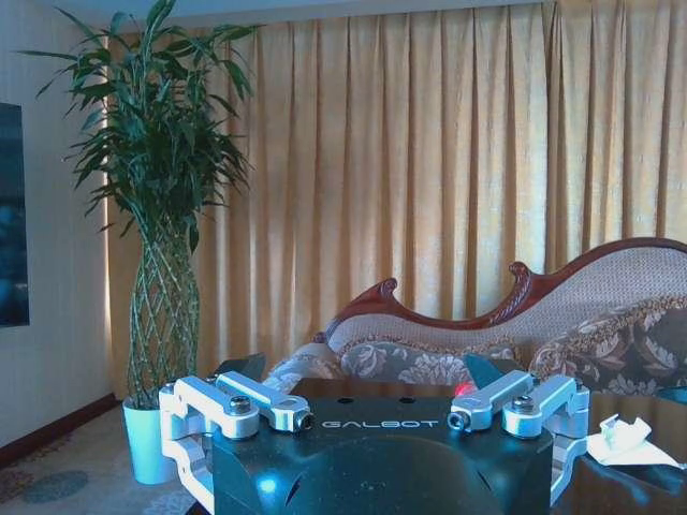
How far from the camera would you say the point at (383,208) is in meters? 2.45
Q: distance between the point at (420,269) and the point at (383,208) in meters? 0.41
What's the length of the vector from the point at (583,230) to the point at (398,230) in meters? 1.01
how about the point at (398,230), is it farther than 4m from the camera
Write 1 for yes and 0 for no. 0
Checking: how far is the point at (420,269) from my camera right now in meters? 2.42
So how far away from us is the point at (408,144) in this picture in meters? 2.40
